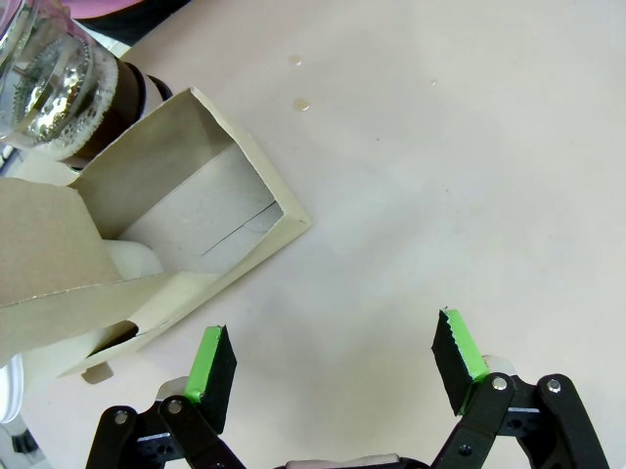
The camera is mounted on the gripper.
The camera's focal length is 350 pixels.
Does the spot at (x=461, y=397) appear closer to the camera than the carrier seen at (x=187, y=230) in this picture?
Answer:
yep
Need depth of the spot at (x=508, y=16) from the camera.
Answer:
around 23.0 centimetres
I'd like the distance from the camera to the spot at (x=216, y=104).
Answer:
around 25.9 centimetres
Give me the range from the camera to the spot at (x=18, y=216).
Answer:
around 10.8 centimetres
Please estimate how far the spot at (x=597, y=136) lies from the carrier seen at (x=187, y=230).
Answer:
around 33.8 centimetres
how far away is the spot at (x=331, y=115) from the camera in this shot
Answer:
around 24.5 centimetres
